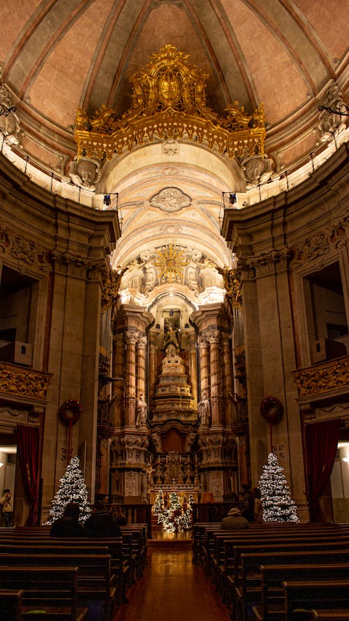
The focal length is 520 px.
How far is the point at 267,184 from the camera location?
15766mm

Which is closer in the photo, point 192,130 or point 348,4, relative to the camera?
point 348,4

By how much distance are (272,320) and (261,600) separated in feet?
33.1

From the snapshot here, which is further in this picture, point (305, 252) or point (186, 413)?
point (186, 413)

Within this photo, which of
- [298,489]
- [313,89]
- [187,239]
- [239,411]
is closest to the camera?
[298,489]

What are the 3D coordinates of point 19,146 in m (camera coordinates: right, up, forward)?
(-4.26, 4.52, 14.39)

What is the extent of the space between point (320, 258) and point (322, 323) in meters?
1.73

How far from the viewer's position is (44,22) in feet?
47.6

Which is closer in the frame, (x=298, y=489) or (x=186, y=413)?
(x=298, y=489)

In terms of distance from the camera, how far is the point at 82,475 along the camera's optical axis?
495 inches

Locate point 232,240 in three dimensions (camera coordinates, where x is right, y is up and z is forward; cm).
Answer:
(177, 215, 1606)

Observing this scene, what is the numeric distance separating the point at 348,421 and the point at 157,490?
12.4 m

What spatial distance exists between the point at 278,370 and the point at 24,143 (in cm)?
944

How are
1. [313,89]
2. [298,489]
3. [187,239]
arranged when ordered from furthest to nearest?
[187,239] > [313,89] > [298,489]

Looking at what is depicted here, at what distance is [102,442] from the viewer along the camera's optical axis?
65.9ft

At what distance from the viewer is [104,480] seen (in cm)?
2091

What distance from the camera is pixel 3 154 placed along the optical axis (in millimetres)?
13461

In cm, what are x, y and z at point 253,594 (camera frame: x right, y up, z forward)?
(64, -232, 428)

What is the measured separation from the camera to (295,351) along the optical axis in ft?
44.0

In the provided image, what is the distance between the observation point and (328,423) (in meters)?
12.0

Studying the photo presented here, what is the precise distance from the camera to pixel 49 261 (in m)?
14.2

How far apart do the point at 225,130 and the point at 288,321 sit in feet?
20.5

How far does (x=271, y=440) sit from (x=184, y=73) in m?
10.9
